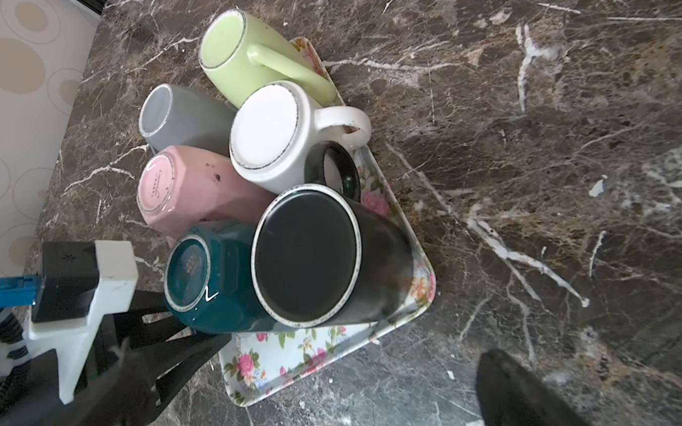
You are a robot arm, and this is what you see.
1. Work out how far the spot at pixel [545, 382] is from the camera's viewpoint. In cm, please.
Close to 22.6 cm.
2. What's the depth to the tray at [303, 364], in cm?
30.0 cm or so.
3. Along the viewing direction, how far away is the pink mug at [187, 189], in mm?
I'd estimate 262 mm.
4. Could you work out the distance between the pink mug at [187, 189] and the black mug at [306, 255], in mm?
About 123 mm apart.
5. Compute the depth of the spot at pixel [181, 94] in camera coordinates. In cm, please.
Estimated at 30.3 cm.
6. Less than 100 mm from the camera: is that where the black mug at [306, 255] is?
no
